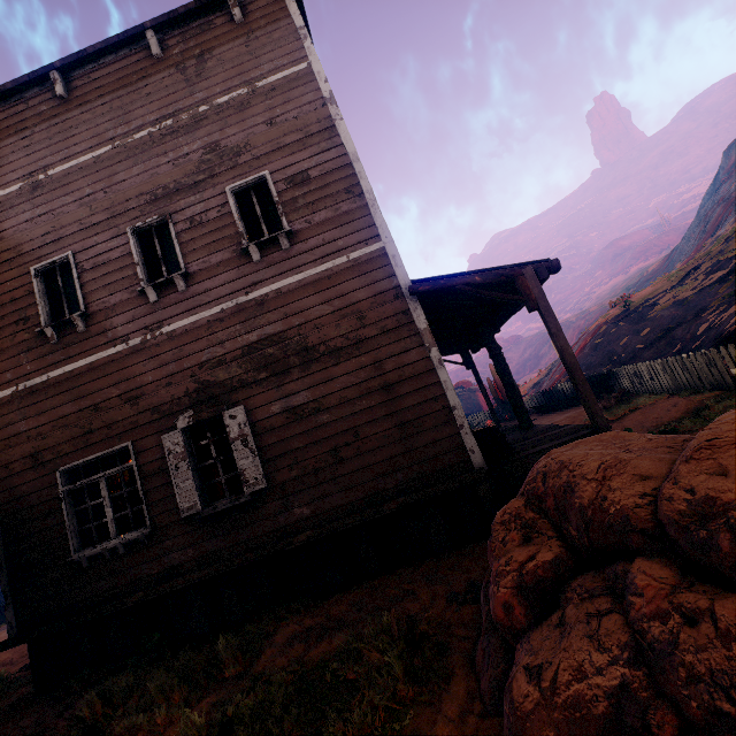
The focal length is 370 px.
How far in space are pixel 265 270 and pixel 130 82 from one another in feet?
16.7

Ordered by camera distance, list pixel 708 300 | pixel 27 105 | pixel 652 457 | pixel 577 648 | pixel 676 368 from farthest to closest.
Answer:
1. pixel 708 300
2. pixel 676 368
3. pixel 27 105
4. pixel 652 457
5. pixel 577 648

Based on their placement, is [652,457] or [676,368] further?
[676,368]

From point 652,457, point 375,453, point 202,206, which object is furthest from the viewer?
point 202,206

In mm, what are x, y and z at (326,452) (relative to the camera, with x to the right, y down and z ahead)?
(-670, 1349, 5871)

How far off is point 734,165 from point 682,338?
185ft

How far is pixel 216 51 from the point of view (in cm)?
730

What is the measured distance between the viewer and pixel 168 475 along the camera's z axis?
609cm

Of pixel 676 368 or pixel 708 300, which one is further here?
pixel 708 300

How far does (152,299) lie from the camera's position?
6562mm

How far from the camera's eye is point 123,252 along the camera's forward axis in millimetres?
6824

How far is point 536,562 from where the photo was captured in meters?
2.38

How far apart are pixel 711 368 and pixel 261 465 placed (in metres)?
10.3

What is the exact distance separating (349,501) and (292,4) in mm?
9483

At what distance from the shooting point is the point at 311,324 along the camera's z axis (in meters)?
6.23

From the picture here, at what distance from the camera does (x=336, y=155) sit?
6660 millimetres

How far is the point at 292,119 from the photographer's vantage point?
6.90 m

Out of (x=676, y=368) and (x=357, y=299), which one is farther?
(x=676, y=368)

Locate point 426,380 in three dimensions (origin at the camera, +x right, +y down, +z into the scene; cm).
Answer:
(93, 19, 588)

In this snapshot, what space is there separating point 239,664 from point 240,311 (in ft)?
16.3

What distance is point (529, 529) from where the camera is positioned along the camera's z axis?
8.80 feet

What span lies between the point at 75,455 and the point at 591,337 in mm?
23500

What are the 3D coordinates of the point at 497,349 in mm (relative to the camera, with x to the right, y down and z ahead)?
(3068, -450, 8727)
